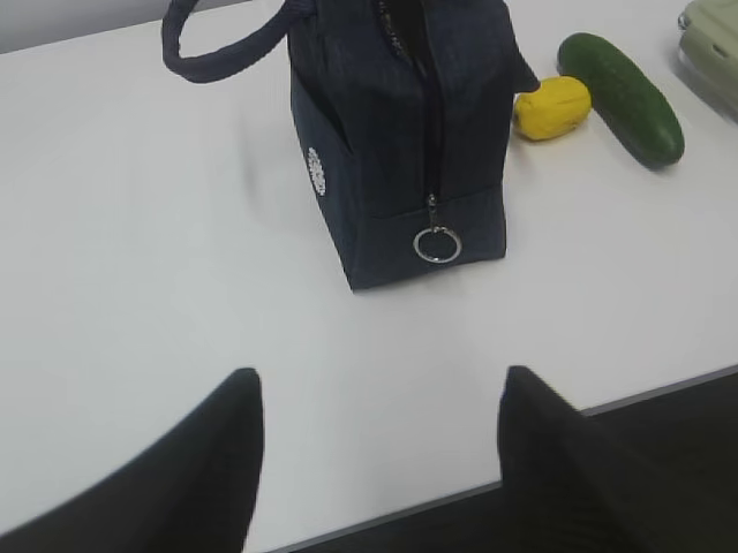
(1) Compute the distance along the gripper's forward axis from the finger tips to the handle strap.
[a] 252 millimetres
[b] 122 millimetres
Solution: a
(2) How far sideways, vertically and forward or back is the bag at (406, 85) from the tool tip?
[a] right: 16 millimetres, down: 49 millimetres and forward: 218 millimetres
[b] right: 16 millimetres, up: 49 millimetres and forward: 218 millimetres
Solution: b
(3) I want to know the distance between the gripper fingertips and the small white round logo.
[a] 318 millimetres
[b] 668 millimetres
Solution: a
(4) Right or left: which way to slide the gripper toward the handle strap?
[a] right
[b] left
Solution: b
